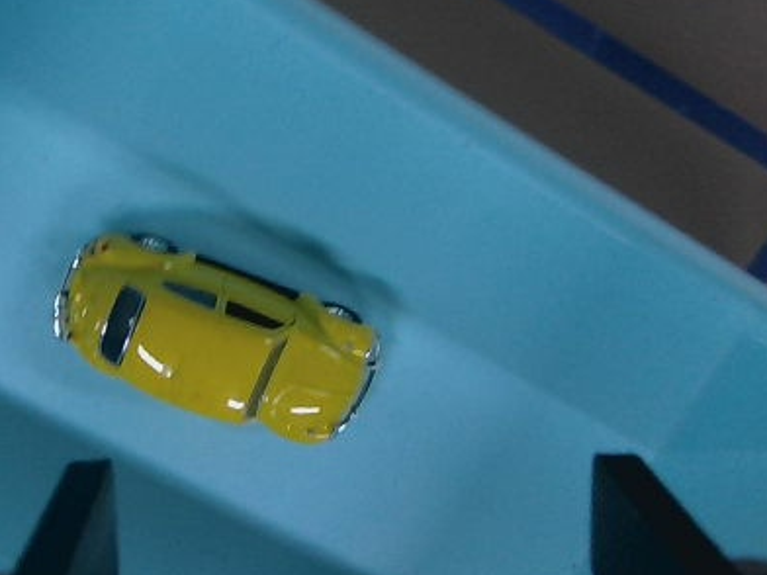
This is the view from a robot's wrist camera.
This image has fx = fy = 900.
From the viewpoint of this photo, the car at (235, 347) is 0.29 meters away.
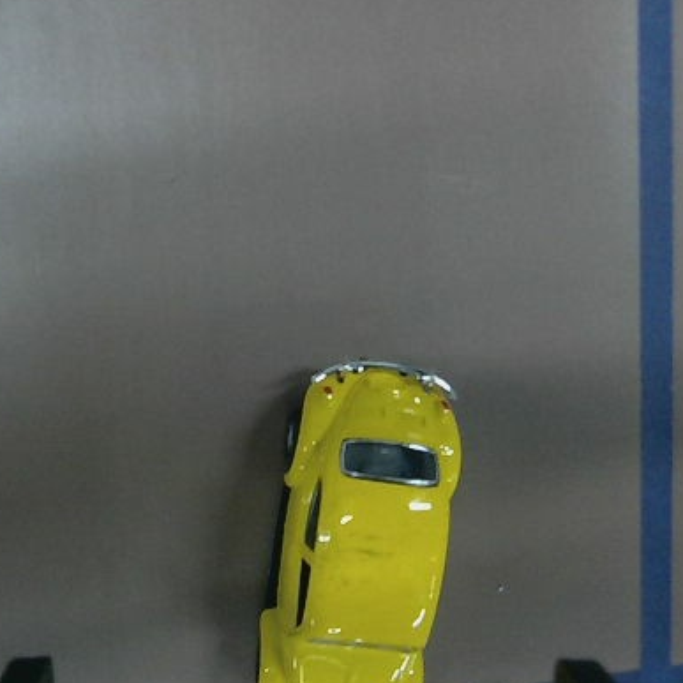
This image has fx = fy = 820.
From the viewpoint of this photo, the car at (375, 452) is 0.20 meters away.
